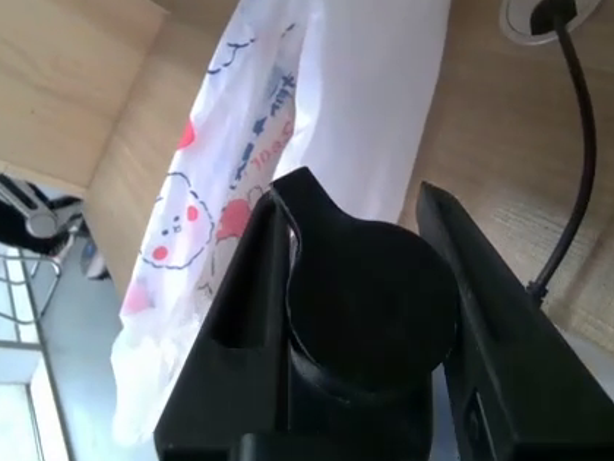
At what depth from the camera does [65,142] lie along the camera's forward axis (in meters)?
0.72

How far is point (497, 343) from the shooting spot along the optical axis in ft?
0.26

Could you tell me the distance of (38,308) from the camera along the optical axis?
2989mm

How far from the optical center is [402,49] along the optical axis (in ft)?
0.89

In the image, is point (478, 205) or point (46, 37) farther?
point (46, 37)

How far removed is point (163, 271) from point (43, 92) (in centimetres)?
46.4

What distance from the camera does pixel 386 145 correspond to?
0.28 metres

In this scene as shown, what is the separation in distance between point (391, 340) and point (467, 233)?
0.03 m

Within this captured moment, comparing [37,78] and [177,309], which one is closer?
[177,309]

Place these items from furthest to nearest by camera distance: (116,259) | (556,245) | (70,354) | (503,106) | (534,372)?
(70,354)
(116,259)
(503,106)
(556,245)
(534,372)

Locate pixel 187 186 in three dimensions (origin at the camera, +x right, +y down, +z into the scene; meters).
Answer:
(-0.087, -0.032, 0.347)

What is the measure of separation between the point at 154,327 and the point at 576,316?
29.3 cm

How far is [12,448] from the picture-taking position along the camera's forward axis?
2.39 meters

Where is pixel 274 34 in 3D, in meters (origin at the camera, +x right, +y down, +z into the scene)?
(-0.023, -0.135, 0.325)

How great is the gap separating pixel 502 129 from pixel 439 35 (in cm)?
6.9

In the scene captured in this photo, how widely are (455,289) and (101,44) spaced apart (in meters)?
0.73

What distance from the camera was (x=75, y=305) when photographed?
260.8cm

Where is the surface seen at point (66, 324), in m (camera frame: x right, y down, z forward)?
(-1.319, 0.514, 2.603)

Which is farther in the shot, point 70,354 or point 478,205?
point 70,354

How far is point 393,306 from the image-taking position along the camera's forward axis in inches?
3.53

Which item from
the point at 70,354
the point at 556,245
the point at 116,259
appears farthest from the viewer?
the point at 70,354

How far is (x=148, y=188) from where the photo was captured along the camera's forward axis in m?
0.60

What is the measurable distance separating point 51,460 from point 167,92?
2.23m
